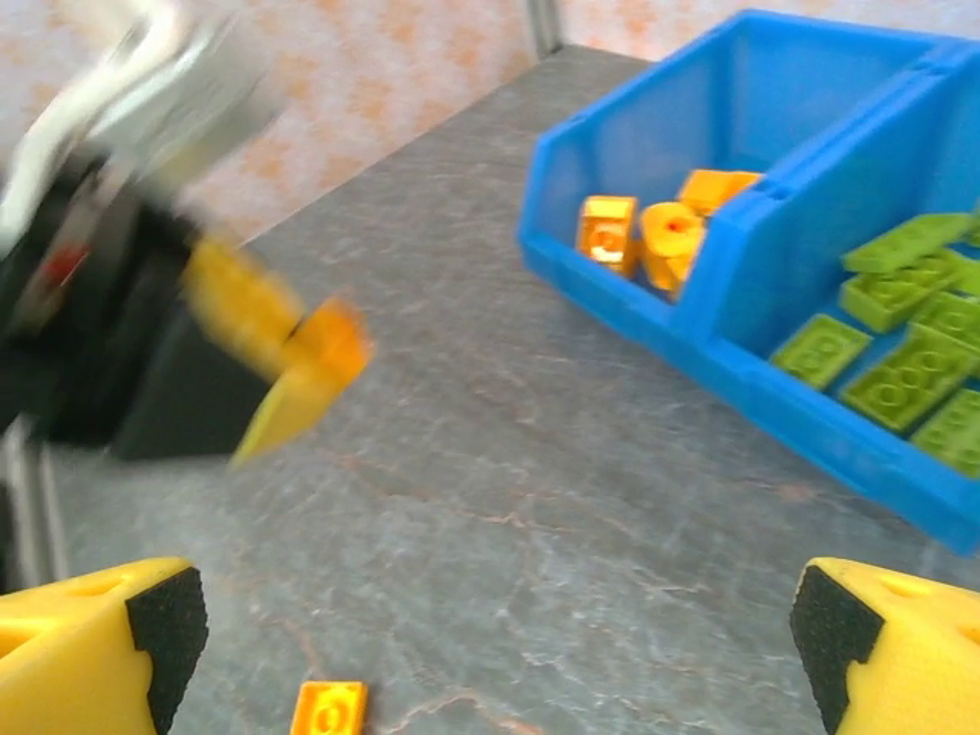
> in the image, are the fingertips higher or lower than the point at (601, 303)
lower
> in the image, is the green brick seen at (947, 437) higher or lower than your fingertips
higher
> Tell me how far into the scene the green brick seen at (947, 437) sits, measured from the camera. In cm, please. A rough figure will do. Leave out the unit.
29
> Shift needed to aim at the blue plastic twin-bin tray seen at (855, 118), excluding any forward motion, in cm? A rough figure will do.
19 right, then 5 up
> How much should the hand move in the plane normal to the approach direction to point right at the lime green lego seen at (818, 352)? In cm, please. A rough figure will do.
19 right, then 7 down
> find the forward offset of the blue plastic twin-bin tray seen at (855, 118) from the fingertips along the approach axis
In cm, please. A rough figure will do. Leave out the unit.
28
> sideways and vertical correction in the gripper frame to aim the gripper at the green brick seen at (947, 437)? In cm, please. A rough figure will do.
22 right, then 9 down
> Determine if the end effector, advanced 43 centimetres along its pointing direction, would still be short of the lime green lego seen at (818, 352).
no
